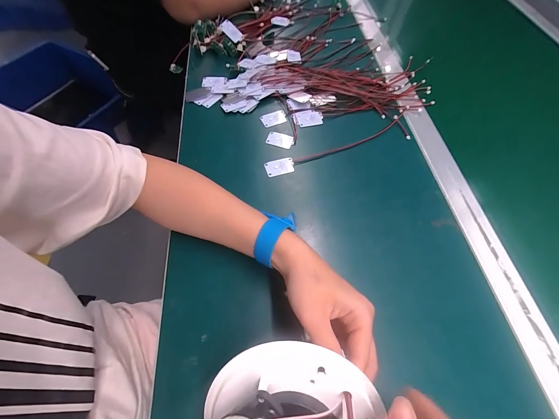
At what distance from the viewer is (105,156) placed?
0.243m

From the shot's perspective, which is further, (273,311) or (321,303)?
(273,311)

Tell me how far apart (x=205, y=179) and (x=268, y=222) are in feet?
0.290

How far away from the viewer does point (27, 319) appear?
20.1 centimetres

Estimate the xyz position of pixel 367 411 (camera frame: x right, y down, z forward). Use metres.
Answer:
(0.058, 0.135, 0.174)

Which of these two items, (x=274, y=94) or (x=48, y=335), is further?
(x=274, y=94)

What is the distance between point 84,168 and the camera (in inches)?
8.66

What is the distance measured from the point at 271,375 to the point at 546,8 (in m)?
1.370

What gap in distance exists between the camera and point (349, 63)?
47.4 centimetres

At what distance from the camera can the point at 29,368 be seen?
0.202 m

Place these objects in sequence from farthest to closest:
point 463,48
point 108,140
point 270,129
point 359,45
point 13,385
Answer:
point 463,48 > point 359,45 > point 270,129 > point 108,140 > point 13,385

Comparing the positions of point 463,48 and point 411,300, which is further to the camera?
point 463,48

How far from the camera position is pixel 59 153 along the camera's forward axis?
20.8cm

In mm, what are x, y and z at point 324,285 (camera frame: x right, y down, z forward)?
(35, 60, 205)

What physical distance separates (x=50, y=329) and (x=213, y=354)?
0.443 ft

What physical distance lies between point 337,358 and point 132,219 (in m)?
0.593

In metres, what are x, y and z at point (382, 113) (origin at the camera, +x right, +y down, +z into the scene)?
(0.163, -0.152, 0.412)

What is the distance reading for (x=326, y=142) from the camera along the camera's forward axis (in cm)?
37.8

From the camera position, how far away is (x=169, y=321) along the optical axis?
9.78 inches

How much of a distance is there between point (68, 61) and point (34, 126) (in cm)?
142.0

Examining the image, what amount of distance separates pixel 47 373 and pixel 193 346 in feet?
0.376

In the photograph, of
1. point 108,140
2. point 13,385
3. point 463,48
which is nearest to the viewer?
point 13,385

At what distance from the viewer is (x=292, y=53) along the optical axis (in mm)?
470
